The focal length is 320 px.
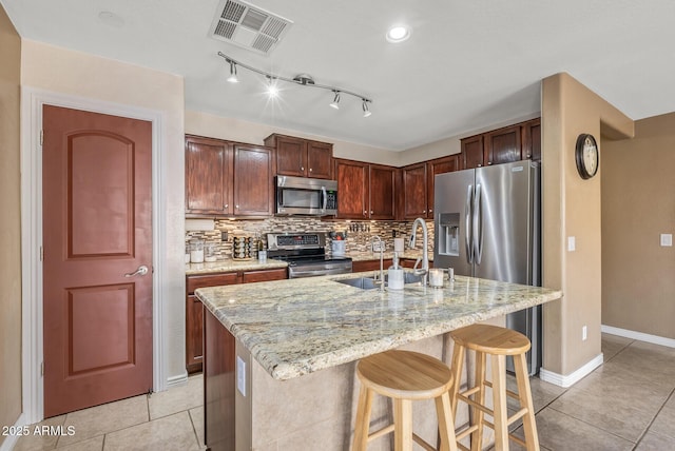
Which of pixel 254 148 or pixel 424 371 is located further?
pixel 254 148

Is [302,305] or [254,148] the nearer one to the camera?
[302,305]

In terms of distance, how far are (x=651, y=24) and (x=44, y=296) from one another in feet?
13.7

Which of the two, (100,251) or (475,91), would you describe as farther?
(475,91)

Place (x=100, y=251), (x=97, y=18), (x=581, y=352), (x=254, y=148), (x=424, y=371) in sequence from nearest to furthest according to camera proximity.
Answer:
(x=424, y=371)
(x=97, y=18)
(x=100, y=251)
(x=581, y=352)
(x=254, y=148)

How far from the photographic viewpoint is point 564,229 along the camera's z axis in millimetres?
2504

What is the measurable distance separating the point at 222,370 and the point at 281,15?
1937 millimetres

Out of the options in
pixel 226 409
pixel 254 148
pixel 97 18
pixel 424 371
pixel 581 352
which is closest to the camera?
pixel 424 371

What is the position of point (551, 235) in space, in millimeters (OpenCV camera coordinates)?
(1728, 81, 2564)

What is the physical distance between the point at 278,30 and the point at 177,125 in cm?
118

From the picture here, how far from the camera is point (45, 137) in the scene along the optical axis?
2.10 meters

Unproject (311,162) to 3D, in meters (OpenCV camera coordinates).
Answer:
(-0.32, -0.78, 3.93)

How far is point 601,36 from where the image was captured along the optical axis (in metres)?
2.02

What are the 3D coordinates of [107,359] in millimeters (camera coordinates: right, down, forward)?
(-1666, 972, 2291)

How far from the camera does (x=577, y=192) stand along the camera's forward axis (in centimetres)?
266

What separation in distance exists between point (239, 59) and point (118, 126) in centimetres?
102

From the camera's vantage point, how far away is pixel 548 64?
7.80 ft

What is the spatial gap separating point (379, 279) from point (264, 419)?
111cm

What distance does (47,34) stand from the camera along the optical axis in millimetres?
2035

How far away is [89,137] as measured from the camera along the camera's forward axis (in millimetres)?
2236

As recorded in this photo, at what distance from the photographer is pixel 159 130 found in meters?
2.48

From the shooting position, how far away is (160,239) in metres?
2.46

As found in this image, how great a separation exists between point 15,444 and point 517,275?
367 cm
